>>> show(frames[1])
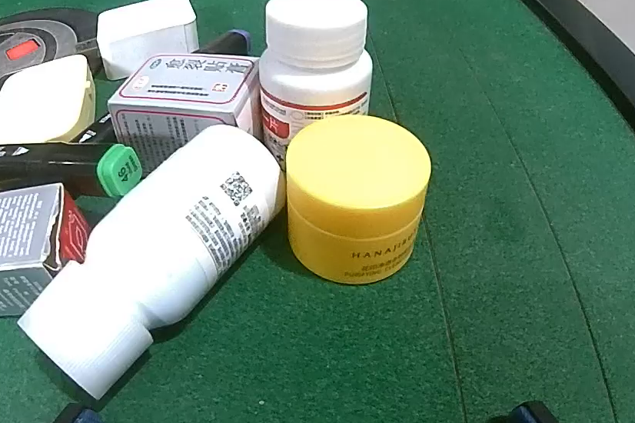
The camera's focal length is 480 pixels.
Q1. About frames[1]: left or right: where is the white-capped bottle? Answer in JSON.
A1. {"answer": "left"}

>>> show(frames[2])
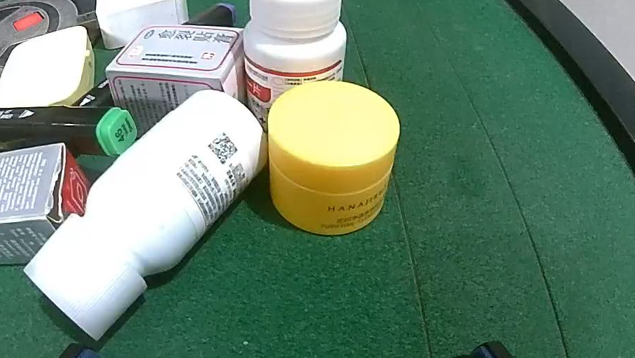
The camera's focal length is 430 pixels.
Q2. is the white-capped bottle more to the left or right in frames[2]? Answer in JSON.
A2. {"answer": "left"}

